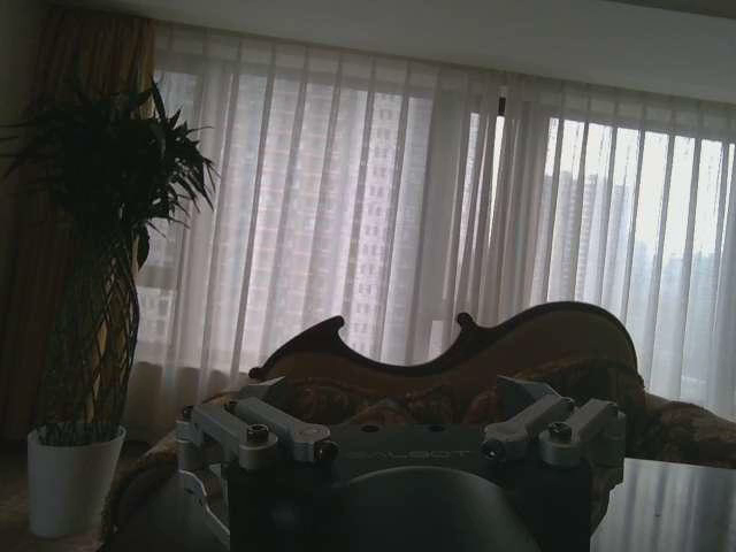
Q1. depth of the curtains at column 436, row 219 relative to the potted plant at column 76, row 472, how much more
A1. About 3.1 feet.

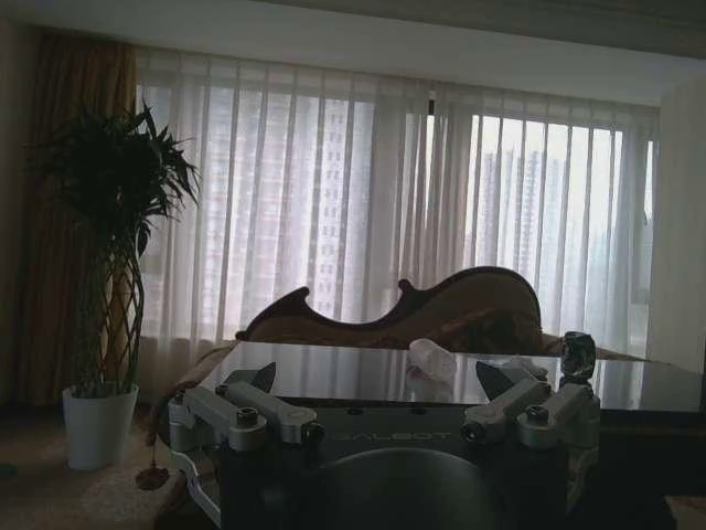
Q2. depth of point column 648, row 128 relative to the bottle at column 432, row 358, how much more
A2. About 7.8 feet.

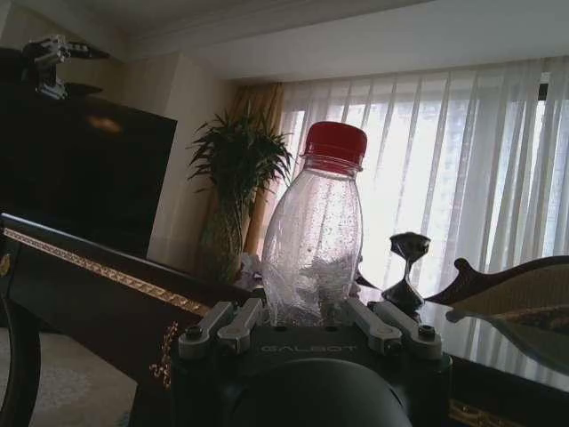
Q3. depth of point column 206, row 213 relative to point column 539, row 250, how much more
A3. About 4.1 feet.

